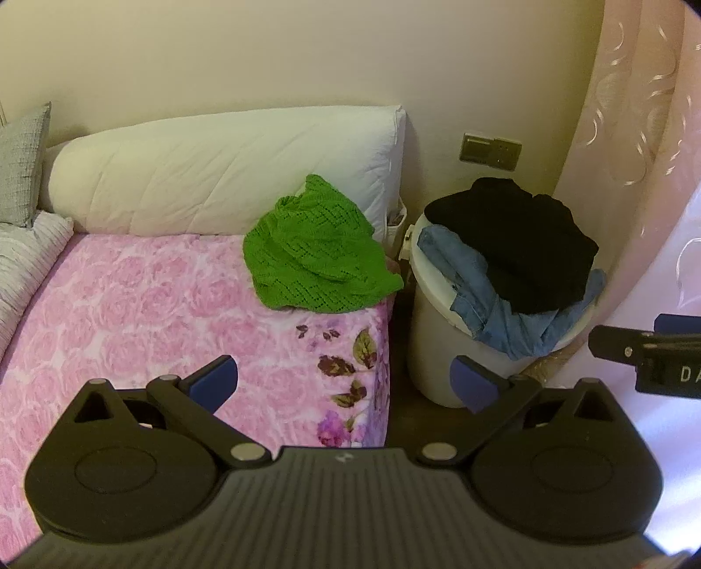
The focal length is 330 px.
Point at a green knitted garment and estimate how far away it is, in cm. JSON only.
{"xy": [312, 254], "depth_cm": 61.4}
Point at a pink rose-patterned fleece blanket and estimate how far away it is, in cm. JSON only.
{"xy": [125, 309], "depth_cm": 64.4}
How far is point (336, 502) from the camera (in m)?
0.047
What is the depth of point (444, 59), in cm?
61.7
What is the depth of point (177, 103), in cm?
73.8
